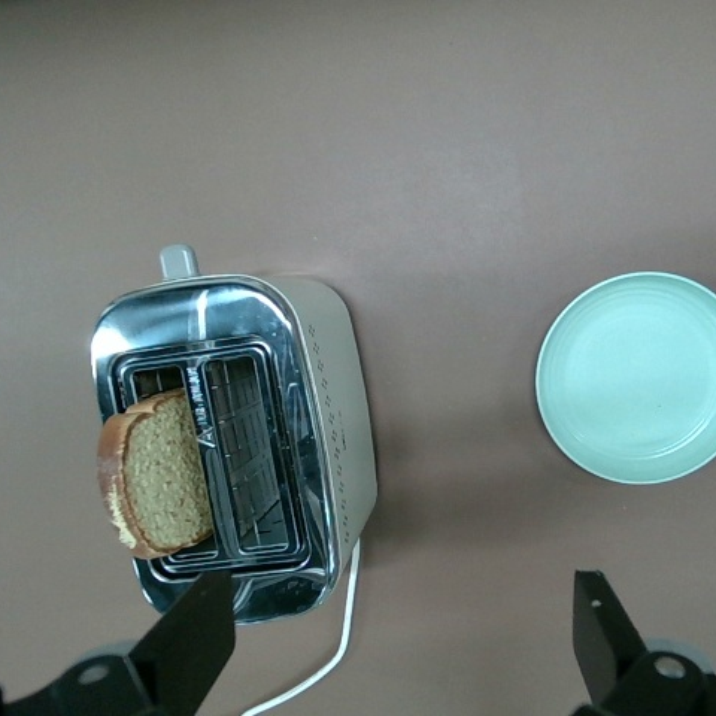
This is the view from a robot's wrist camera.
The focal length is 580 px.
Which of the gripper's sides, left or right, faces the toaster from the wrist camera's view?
Left.
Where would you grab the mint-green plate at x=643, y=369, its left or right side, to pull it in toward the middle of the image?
Left.
